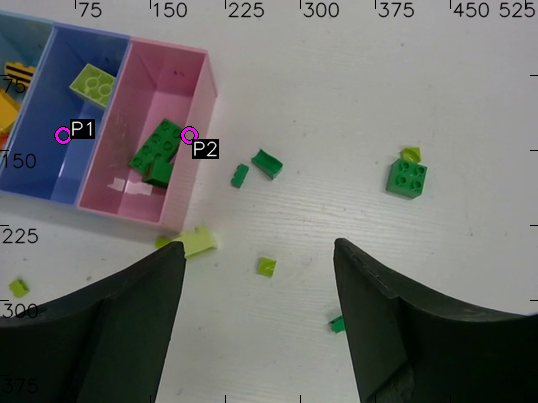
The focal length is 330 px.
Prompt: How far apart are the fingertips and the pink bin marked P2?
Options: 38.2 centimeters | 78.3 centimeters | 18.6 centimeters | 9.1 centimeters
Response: 18.6 centimeters

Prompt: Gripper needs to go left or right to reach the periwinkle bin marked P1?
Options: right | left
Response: left

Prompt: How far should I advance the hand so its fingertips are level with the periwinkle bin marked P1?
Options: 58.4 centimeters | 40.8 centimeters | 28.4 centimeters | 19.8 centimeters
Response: 19.8 centimeters

